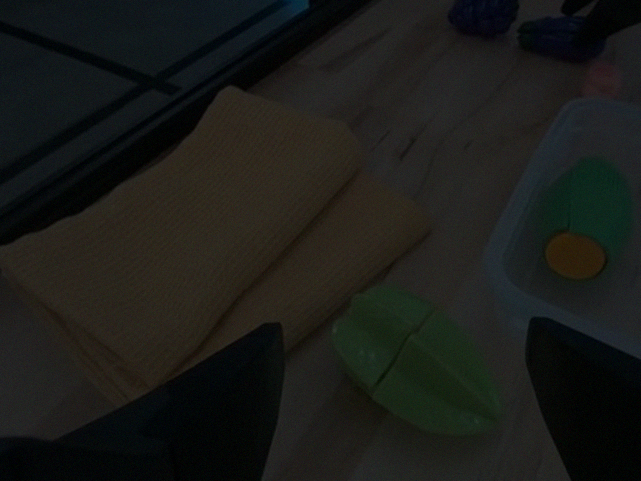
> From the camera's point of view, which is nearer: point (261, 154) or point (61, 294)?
Point (61, 294).
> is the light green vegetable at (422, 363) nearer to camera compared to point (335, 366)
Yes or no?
yes
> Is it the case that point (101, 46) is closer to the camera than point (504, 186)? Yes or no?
no
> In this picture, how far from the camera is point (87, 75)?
Close to 84.2 in.
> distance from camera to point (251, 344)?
About 3.7 in from the camera.
